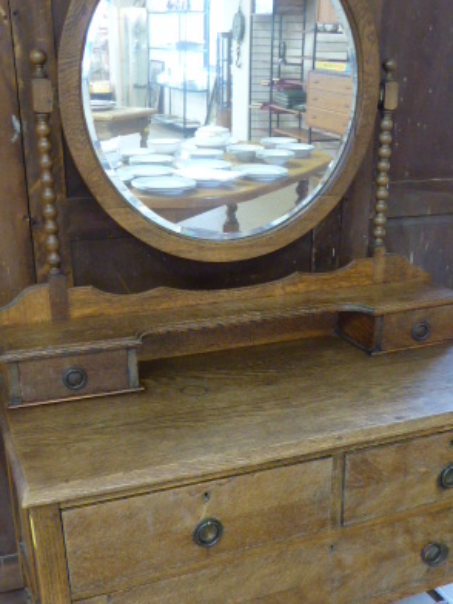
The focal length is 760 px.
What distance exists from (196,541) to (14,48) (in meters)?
1.05

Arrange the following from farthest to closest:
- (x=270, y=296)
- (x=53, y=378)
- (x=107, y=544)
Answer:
1. (x=270, y=296)
2. (x=53, y=378)
3. (x=107, y=544)

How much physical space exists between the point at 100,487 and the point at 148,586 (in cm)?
24

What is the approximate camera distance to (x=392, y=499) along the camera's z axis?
1478mm

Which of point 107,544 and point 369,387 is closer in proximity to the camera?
point 107,544

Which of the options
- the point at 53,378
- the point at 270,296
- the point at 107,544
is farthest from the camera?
the point at 270,296

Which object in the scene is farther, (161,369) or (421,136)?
(421,136)

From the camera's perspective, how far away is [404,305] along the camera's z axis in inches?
68.3

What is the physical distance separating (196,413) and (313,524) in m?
0.31

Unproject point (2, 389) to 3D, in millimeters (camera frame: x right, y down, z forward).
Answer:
(-456, 179, 1565)

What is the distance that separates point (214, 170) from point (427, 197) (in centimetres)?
66

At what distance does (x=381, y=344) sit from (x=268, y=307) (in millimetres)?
276

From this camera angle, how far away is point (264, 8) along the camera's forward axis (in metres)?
1.69

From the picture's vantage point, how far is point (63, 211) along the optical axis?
5.63 feet

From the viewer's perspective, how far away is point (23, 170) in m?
1.70

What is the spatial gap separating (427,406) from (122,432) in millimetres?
595

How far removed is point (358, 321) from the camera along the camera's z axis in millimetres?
1805

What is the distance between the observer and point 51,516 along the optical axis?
1.21 metres

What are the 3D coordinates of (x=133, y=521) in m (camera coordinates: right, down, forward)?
(-0.16, 0.37, 1.27)

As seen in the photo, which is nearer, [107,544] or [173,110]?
[107,544]

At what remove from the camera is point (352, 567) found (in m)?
1.49

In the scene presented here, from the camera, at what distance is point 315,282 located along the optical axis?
1.82 metres

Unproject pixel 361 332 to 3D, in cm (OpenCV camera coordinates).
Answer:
(32, 7, 179)
